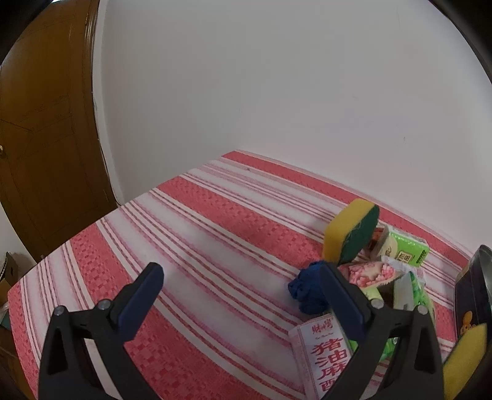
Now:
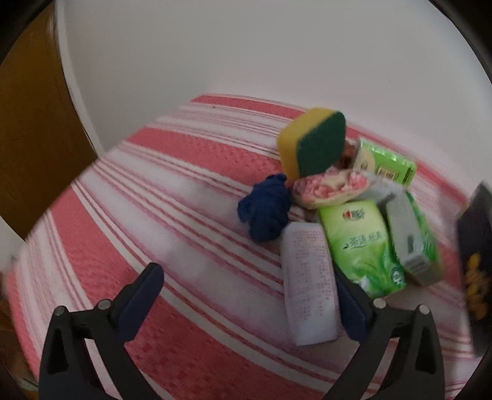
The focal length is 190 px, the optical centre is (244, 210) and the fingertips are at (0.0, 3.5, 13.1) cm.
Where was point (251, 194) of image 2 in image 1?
[300, 277]
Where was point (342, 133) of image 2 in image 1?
[375, 222]
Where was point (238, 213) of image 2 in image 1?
[290, 296]
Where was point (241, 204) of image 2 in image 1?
[291, 285]
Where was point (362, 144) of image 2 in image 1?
[390, 233]
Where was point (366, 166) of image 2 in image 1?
[389, 252]
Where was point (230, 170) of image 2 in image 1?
[274, 247]
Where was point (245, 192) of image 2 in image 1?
[290, 272]
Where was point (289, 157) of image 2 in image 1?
[335, 247]
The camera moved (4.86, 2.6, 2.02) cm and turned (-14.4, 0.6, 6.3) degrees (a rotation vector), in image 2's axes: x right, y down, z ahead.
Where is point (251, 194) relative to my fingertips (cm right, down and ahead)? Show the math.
Match in image 1: (300, 277)
Lens distortion: too large to triangulate
Depth ≈ 14.0 cm
Right of the camera = (x − centre x) × depth / focal length = (251 − 244) × 14.0 / 190 = 0.5 cm
Down from the camera = (y − centre y) × depth / focal length = (194 − 210) × 14.0 / 190 = -1.2 cm
From the fingertips = (right, down, depth) − fingertips = (0.5, -1.2, 14.0) − (0.0, 3.5, 13.1) = (0.5, -4.7, 0.9) cm
Between the fingers? no
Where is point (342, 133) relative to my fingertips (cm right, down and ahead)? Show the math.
Match in image 1: (375, 222)
Lens distortion: too large to triangulate
Depth ≈ 14.3 cm
Right of the camera ≈ 8.7 cm
Down from the camera ≈ -6.8 cm
From the fingertips = (right, down, depth) − fingertips = (8.7, -6.8, 14.3) − (0.0, 3.5, 13.1) = (8.7, -10.3, 1.2) cm
Between the fingers? no
